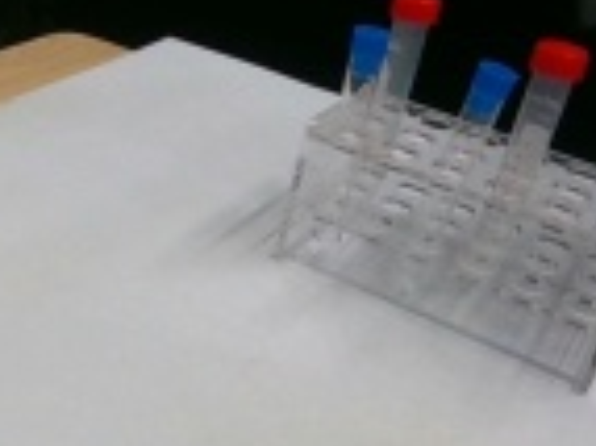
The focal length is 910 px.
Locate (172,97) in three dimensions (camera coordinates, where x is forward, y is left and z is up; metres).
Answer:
(0.617, 0.087, 0.085)

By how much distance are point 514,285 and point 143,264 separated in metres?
0.17

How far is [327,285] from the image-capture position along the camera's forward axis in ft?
1.46

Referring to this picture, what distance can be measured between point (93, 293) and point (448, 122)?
7.51 inches

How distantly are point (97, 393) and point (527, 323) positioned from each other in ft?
0.65

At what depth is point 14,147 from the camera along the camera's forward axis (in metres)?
0.50

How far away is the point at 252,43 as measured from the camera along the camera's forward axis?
131.3 centimetres

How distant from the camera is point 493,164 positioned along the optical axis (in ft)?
1.42

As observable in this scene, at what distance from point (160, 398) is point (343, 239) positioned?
0.14m

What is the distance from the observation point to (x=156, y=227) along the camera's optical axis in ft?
1.50

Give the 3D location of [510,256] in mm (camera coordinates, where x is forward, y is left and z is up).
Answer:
(413, -89, -15)

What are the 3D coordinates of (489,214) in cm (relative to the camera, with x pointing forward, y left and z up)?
(40.9, -7.9, 0.3)

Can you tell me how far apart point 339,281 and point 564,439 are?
124 millimetres

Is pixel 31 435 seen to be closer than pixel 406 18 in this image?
Yes

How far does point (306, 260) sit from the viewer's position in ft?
1.50

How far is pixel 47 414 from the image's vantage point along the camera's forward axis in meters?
0.32

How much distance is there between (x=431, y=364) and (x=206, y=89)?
1.020 ft

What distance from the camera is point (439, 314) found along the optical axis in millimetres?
436

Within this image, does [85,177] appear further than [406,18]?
Yes

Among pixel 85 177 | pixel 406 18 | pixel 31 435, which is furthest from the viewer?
pixel 85 177

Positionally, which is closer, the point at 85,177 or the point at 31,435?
the point at 31,435

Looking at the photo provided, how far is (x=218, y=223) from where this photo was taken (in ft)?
1.56

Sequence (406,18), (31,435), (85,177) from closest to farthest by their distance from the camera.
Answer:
(31,435)
(406,18)
(85,177)
